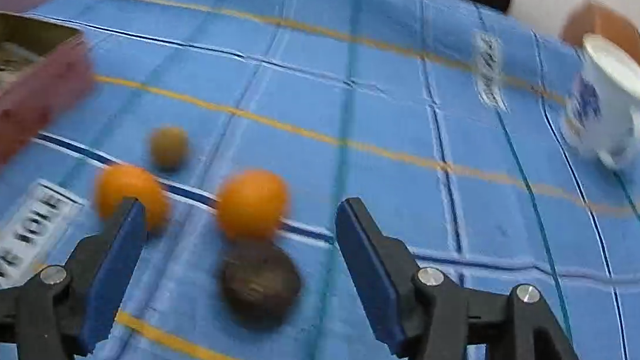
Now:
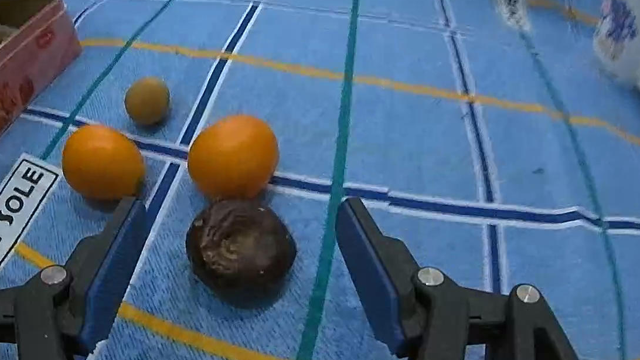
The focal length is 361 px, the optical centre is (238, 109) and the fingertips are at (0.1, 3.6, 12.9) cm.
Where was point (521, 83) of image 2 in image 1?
[492, 155]
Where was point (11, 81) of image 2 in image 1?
[31, 107]
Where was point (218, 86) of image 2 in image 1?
[227, 138]
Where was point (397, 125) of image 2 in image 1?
[384, 185]
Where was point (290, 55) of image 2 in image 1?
[292, 117]
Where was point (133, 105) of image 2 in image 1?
[155, 148]
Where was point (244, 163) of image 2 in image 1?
[256, 206]
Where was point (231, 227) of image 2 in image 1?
[242, 259]
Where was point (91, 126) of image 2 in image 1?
[119, 164]
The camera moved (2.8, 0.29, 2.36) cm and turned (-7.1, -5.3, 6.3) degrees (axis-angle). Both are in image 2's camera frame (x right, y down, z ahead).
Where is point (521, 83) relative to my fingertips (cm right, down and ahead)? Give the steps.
Same point in image 1: (492, 155)
Lens distortion: too large to triangulate
Depth ≈ 18.5 cm
Right of the camera ≈ 18.8 cm
Down from the camera ≈ -1.7 cm
From the fingertips = (right, down, depth) - fingertips = (18.8, -1.7, 18.5) - (0.1, 3.6, 12.9) = (18.7, -5.3, 5.6) cm
Between the fingers? no
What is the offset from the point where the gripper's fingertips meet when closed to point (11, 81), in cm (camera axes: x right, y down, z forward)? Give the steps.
Same point in image 1: (31, 107)
Lens distortion: too large to triangulate
Depth ≈ 20.2 cm
Right of the camera ≈ -14.9 cm
Down from the camera ≈ -1.8 cm
From the fingertips = (right, down, depth) - fingertips = (-14.9, -1.8, 20.2) - (0.1, 3.6, 12.9) = (-15.0, -5.4, 7.3) cm
Between the fingers? no
